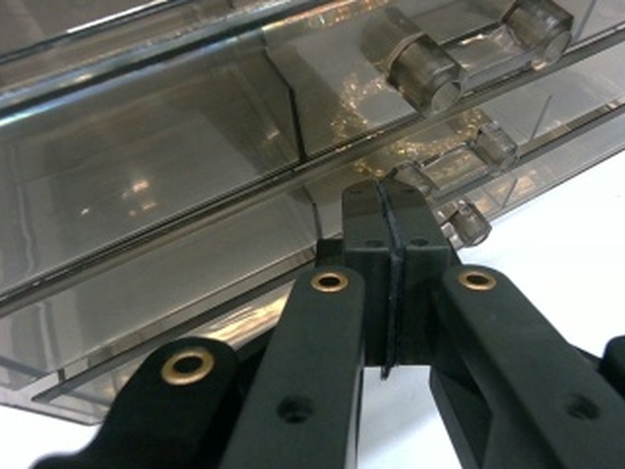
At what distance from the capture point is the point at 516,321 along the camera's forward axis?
0.207 ft

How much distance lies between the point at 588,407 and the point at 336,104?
64mm

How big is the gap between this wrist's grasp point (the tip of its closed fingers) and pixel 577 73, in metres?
0.072

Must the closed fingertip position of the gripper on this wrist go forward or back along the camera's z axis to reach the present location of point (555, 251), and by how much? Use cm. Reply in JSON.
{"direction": "forward", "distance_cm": 3.9}

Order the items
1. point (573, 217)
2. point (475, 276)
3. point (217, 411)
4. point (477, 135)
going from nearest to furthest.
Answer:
1. point (217, 411)
2. point (475, 276)
3. point (477, 135)
4. point (573, 217)

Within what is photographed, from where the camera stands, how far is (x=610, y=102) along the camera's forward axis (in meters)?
0.131

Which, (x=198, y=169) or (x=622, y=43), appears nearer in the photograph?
(x=198, y=169)

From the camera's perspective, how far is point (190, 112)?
0.236 feet

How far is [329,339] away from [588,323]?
0.117 meters

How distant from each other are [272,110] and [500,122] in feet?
0.224

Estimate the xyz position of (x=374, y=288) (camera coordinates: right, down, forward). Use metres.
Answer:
(0.012, 0.010, 0.081)

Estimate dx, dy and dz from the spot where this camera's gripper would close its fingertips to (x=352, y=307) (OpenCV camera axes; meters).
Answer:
(-0.013, 0.010, -0.042)

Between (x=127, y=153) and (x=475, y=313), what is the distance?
0.063 meters

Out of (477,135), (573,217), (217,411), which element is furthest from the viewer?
(573,217)

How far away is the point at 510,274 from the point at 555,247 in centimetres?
2.2

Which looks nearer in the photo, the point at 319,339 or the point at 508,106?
the point at 319,339

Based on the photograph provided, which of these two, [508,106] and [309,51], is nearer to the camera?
[309,51]

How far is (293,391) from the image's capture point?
0.175 feet

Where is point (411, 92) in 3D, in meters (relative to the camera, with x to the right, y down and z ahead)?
(0.018, -0.025, 0.075)

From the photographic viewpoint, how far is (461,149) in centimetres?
10.2

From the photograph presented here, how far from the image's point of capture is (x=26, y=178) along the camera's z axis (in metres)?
0.069

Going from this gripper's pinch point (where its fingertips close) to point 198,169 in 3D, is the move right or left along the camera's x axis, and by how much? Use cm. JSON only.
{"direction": "left", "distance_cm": 4.1}

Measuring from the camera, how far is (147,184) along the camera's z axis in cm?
7.2

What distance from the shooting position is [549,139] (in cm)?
13.2

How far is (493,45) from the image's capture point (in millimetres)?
78

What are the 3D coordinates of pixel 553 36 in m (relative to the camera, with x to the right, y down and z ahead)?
(0.045, -0.037, 0.075)

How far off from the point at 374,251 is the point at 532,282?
0.309 ft
